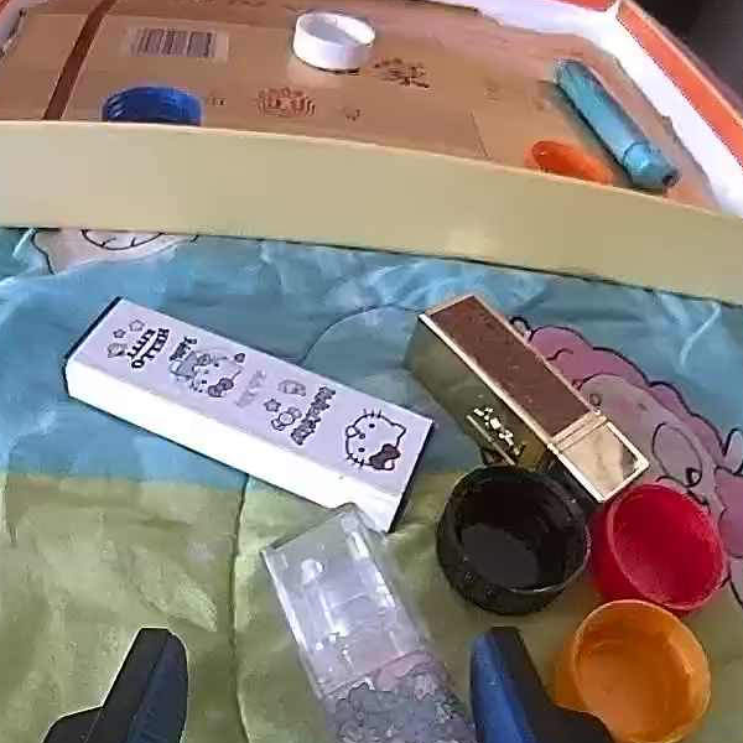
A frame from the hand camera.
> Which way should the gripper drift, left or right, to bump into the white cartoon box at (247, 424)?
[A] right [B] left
B
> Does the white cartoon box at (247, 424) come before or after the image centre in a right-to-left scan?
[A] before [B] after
B
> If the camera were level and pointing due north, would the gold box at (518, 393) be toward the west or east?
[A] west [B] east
B
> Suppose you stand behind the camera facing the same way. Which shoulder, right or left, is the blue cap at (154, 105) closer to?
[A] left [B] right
A
